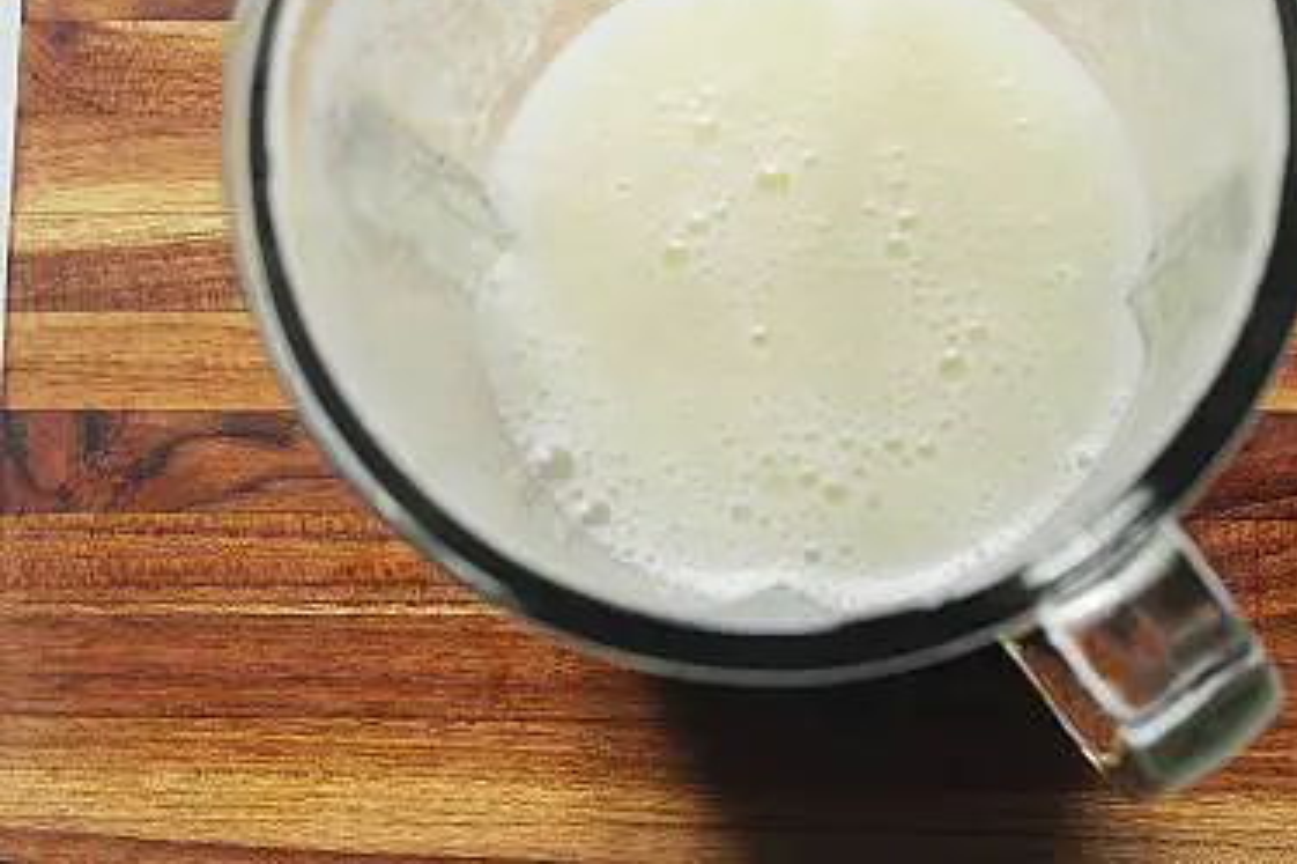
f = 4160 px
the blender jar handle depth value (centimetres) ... 65.0
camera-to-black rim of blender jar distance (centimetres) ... 65.9
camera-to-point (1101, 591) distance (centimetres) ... 65.4
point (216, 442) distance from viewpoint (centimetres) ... 78.5
